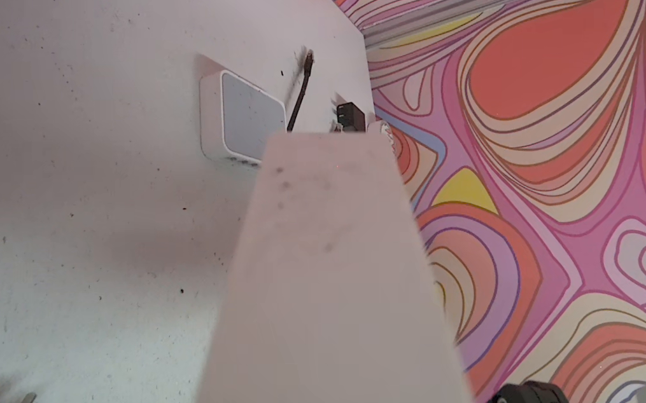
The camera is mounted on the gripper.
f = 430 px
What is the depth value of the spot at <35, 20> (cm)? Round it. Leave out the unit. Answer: 23
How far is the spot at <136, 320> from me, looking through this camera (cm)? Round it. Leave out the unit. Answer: 27
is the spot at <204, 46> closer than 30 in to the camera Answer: yes
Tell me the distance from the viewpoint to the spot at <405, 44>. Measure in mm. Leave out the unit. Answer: 850
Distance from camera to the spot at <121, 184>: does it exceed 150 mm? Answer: yes
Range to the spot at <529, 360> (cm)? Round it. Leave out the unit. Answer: 73
